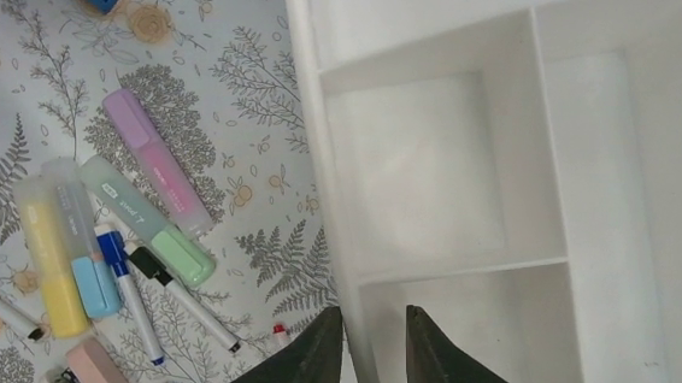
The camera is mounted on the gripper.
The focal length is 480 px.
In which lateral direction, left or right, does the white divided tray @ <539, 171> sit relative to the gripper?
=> Right.
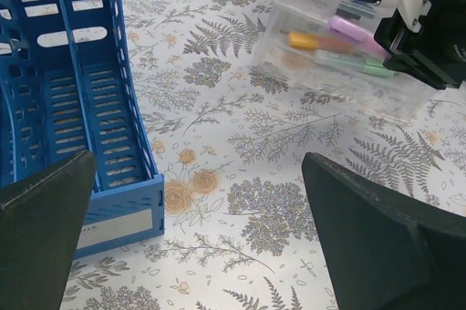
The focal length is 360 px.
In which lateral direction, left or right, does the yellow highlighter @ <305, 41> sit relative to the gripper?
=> Right.
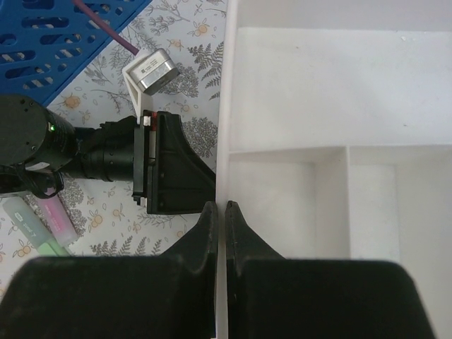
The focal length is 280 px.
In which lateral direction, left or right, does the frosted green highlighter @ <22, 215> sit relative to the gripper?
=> Left.
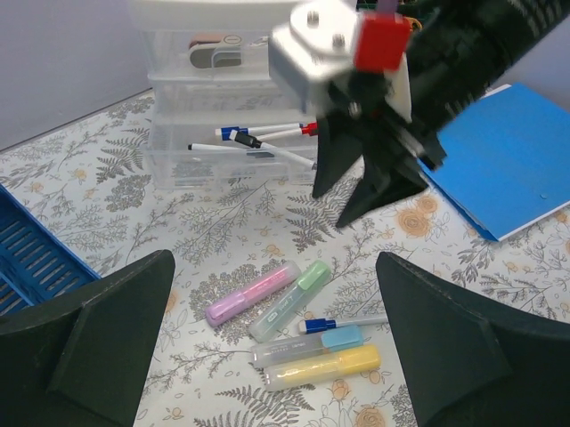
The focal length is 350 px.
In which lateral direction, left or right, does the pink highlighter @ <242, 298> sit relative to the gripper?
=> Left.
